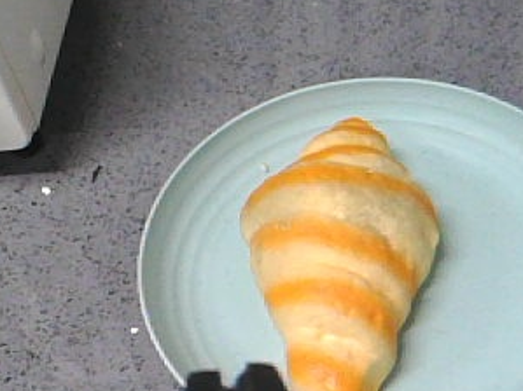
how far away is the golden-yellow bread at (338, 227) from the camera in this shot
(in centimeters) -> roughly 33.7 centimeters
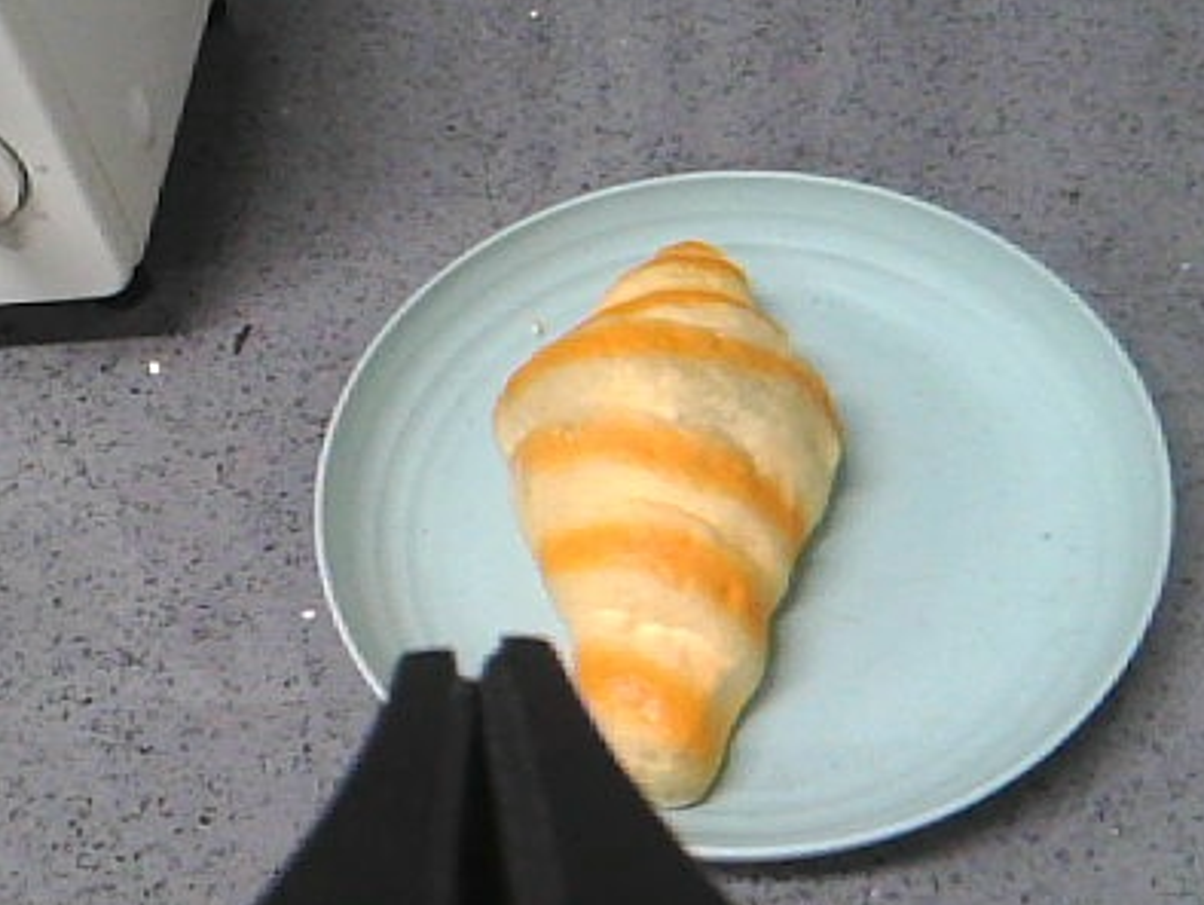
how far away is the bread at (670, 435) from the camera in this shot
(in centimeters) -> roughly 33.7 centimeters
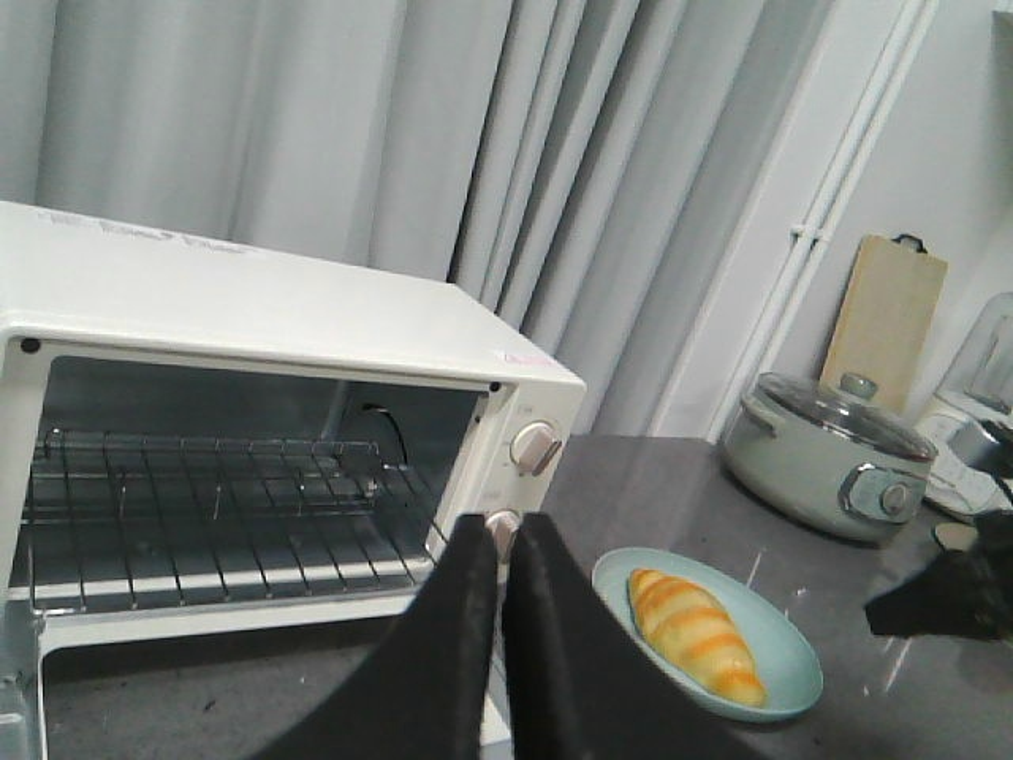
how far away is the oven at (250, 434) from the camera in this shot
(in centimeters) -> roughly 61.1 centimeters
